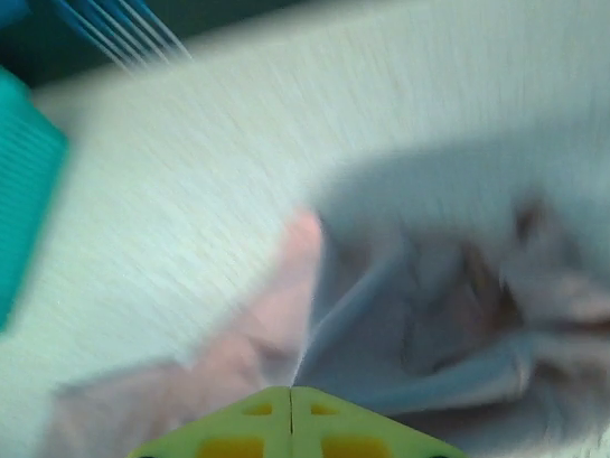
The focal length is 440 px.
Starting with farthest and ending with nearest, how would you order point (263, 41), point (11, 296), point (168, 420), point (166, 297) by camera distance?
point (11, 296) > point (263, 41) > point (166, 297) > point (168, 420)

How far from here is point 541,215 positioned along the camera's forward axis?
0.295 metres

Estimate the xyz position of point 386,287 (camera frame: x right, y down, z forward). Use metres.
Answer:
(0.058, 0.042, 0.315)

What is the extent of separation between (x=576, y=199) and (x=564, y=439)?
14.7cm

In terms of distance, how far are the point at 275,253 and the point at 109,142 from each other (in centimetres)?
32.1

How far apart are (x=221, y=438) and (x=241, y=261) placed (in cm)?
33.5

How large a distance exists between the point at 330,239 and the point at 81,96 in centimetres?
49.4

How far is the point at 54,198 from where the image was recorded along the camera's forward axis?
22.87 inches

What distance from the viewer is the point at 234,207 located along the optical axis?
0.426m

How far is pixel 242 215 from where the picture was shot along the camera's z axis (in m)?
0.418

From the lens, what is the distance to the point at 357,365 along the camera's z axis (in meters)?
0.292

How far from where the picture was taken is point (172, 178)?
483 mm

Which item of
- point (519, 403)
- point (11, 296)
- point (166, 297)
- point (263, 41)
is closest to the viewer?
point (519, 403)

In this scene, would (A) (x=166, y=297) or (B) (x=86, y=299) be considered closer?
(A) (x=166, y=297)

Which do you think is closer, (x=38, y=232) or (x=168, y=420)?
(x=168, y=420)

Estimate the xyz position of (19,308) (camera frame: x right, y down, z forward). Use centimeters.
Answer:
(-36.9, 10.3, 54.3)

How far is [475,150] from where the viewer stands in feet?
1.094

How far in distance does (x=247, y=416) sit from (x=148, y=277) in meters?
0.407

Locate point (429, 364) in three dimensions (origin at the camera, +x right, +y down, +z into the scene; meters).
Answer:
(0.081, 0.089, 0.287)

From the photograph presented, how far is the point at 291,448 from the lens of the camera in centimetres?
6.4

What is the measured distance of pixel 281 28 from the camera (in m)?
0.477

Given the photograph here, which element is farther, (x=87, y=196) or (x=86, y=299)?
(x=87, y=196)

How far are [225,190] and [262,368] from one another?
181mm
